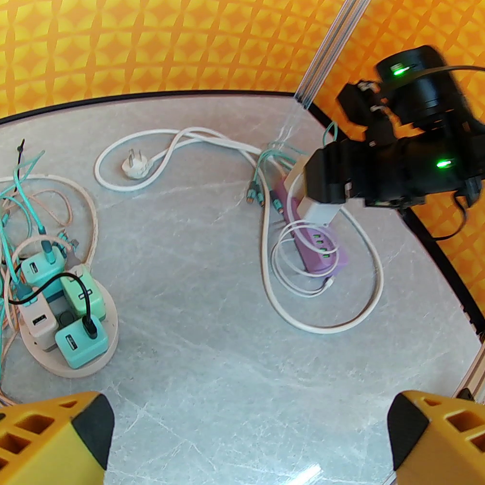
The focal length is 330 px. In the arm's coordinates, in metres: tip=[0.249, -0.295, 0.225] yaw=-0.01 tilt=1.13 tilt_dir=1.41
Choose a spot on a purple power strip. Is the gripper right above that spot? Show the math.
Purple power strip: at (323, 257)
Going straight down, the gripper lands at: (153, 432)
Gap right in the image ~ 0.193 m
Gap up in the image ~ 0.218 m
Image right, in the arm's axes = (cos(yaw), sin(yaw)) = (cos(-0.01), sin(-0.01)) = (1.000, -0.010)
Image up, in the arm's axes = (-sin(yaw), cos(yaw)) = (0.010, 1.000)
Move = gap right * image right + gap up * image up = 0.193 * (1.000, -0.010) + 0.218 * (0.010, 1.000) = (0.195, 0.216) m
Goal = tip + move = (0.249, -0.295) + (0.195, 0.216) = (0.444, -0.079) m
Length of the move = sqrt(0.195**2 + 0.216**2) = 0.291 m
Lined up (within 0.02 m)? 0.291 >= 0.02, so no
